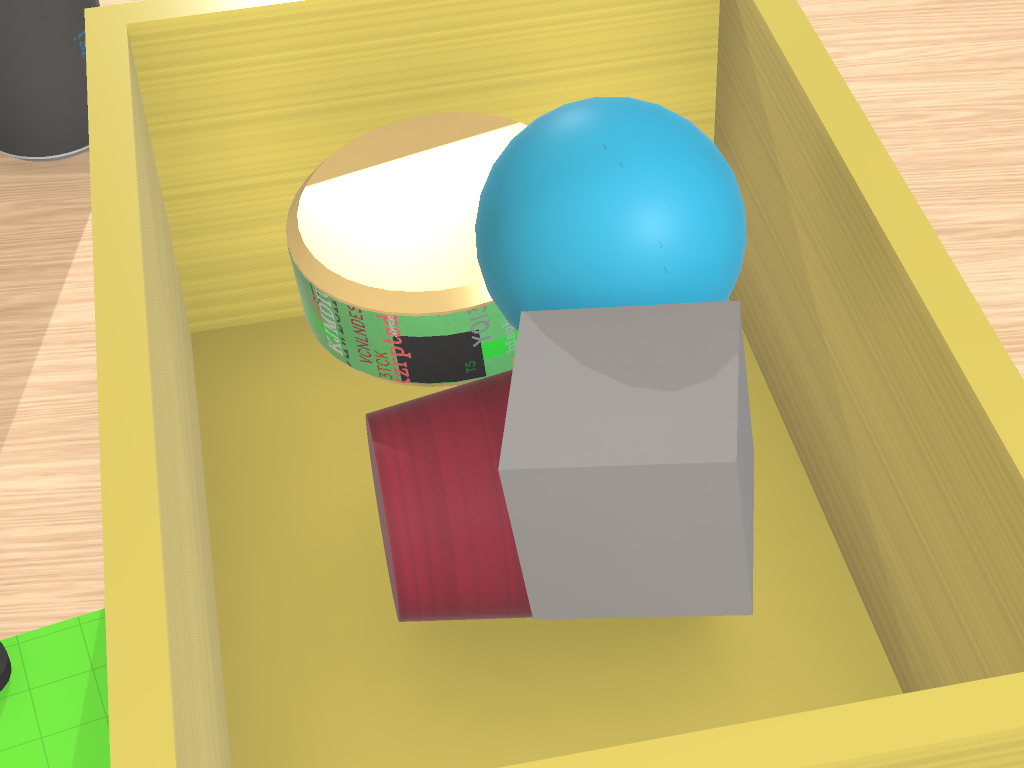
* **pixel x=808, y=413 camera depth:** 53.3 cm.
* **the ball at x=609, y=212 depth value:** 42.0 cm.
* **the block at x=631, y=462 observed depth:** 38.3 cm.
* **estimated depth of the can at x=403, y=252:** 48.8 cm.
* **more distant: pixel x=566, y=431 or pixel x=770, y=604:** Pixel x=770, y=604.
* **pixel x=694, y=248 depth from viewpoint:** 42.6 cm.
